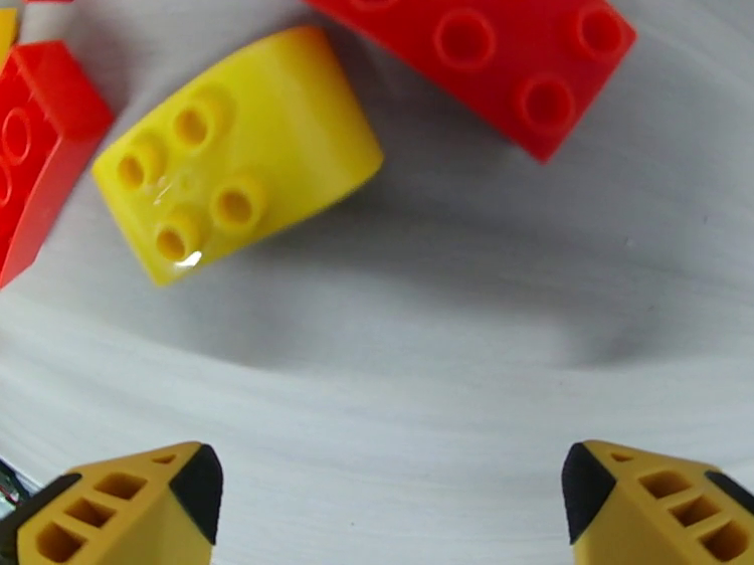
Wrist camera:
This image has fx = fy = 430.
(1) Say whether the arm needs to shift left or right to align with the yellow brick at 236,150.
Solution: left
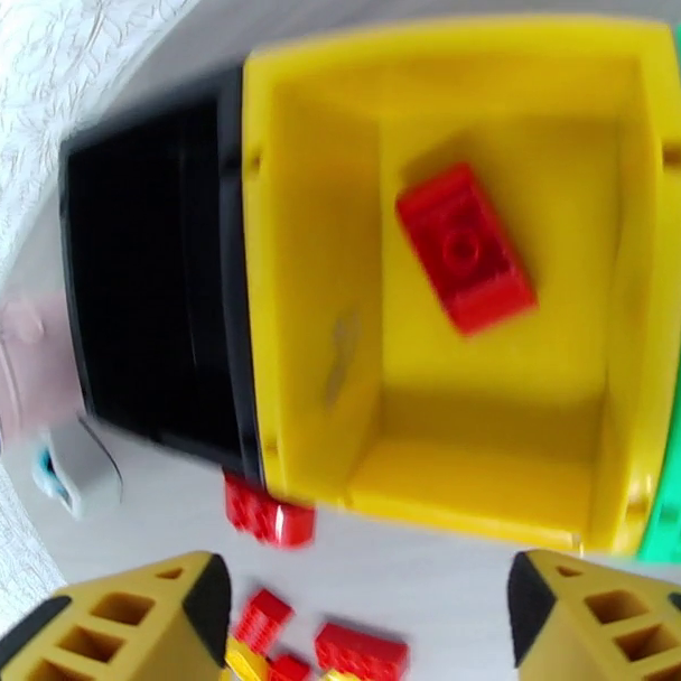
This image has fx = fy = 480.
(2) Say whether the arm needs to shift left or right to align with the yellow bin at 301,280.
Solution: left
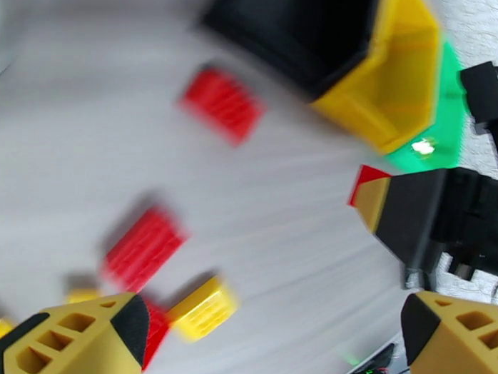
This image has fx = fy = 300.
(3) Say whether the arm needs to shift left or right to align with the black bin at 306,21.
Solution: right
